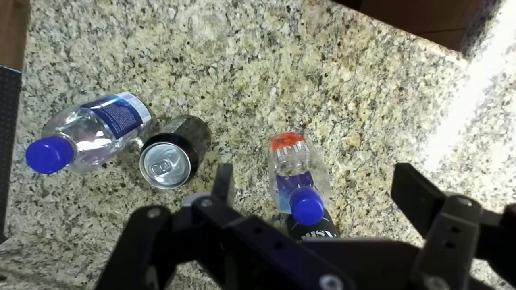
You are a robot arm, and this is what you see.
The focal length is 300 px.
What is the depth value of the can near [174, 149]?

312mm

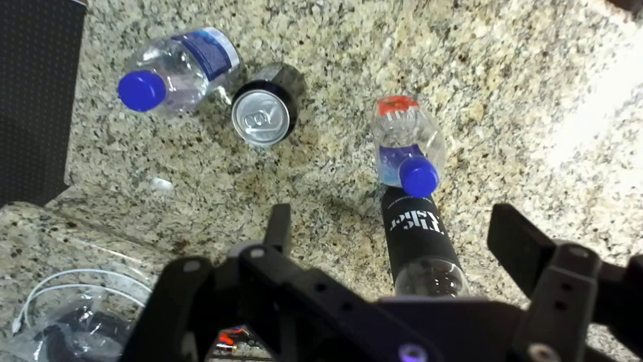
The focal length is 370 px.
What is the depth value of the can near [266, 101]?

339mm

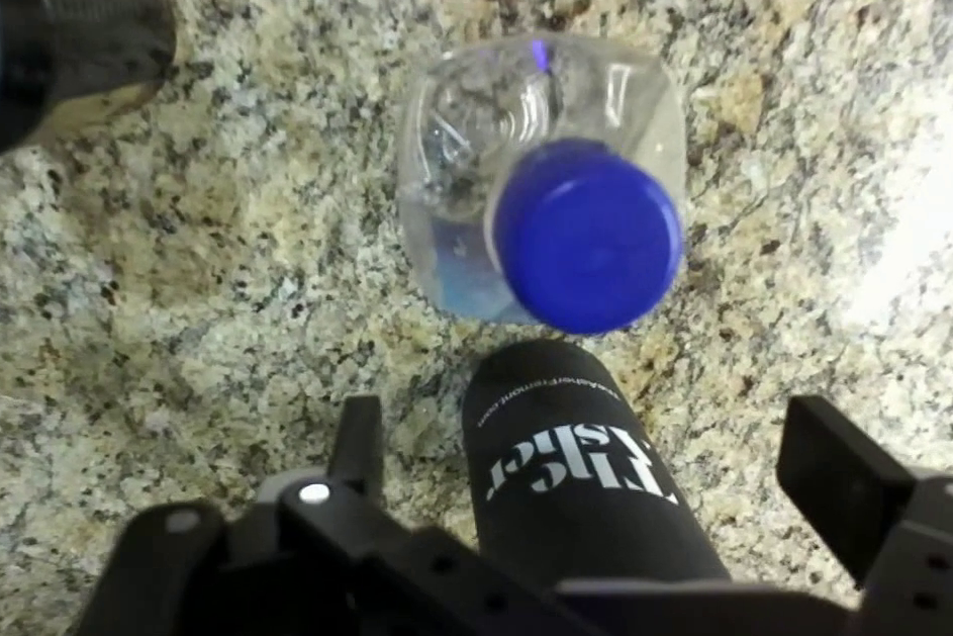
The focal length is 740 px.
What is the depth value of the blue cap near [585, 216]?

116mm

